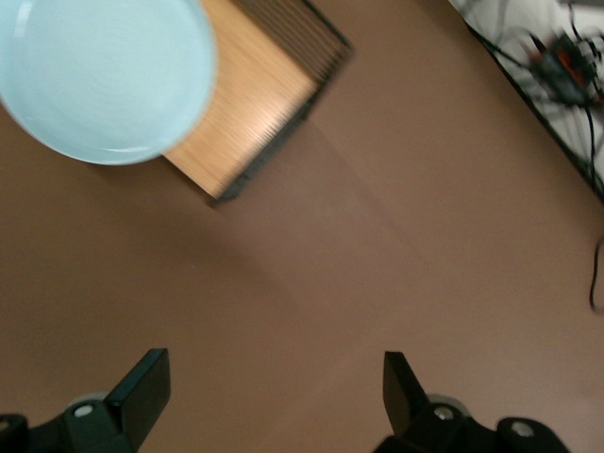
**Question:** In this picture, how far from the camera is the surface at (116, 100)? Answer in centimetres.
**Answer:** 33.6 cm.

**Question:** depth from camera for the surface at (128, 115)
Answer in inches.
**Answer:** 13.3 in.

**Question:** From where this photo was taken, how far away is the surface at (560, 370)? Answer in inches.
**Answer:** 23.5 in.

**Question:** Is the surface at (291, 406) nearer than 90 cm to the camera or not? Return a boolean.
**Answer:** True

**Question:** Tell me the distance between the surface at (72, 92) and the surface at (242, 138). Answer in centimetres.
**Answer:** 15.8 cm.

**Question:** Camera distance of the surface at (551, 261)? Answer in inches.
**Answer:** 22.7 in.

